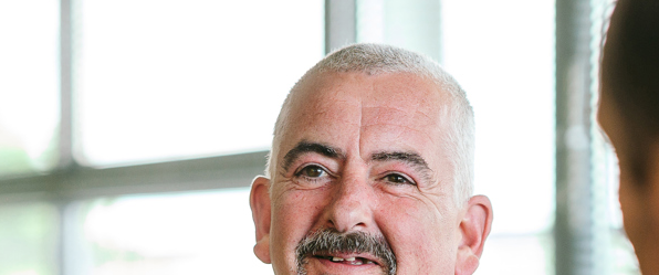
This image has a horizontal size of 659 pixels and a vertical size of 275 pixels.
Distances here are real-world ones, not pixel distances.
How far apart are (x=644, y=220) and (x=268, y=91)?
3.04m

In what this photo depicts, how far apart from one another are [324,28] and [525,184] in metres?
0.86

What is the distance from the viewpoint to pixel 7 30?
4.81m

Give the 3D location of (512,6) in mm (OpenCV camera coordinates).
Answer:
(451, -327, 2849)

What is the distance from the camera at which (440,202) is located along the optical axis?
180 cm

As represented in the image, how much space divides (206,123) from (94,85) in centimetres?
71

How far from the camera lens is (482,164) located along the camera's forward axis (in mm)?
2820

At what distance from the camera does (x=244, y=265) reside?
146 inches

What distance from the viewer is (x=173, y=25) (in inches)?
162

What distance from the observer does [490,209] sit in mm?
1905

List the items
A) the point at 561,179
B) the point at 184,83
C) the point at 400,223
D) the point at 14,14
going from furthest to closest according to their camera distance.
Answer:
the point at 14,14, the point at 184,83, the point at 561,179, the point at 400,223

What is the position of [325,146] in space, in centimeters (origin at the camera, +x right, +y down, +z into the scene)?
(-1, 1, 179)

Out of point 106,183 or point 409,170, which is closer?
point 409,170

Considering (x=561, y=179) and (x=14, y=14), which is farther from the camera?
(x=14, y=14)

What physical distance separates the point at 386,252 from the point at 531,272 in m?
1.15

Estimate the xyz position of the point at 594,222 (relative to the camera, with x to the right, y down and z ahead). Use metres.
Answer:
(0.61, 0.20, 2.67)

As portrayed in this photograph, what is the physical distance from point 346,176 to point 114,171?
8.55 feet

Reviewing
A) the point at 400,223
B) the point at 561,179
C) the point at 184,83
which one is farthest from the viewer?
the point at 184,83

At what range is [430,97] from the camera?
71.9 inches

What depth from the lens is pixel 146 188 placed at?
161 inches

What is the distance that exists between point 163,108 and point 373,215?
2.49 metres

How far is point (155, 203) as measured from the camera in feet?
13.4

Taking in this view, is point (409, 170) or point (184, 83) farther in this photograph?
point (184, 83)
